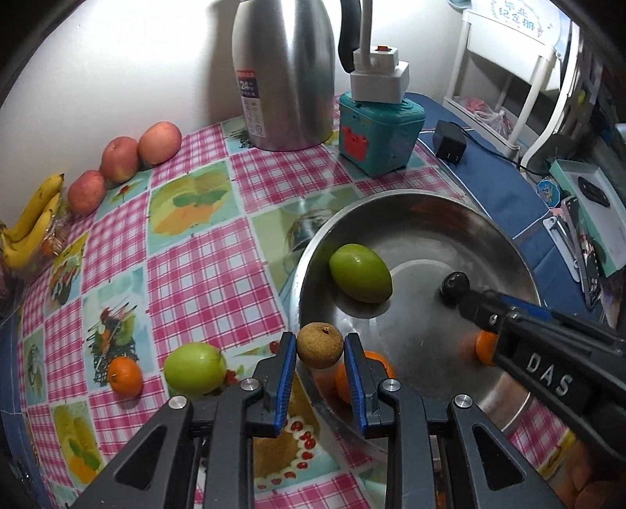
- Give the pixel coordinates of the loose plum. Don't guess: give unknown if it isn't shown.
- (455, 286)
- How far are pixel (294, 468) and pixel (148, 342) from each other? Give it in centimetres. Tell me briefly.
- Roughly 16.7 cm in a straight line.
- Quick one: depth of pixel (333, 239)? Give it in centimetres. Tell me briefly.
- It's roughly 19.0 cm from the lens.
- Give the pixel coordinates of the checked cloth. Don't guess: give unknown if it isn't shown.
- (188, 281)
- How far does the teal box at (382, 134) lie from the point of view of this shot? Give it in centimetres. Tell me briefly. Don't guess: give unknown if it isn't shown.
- It's about 20.3 cm away.
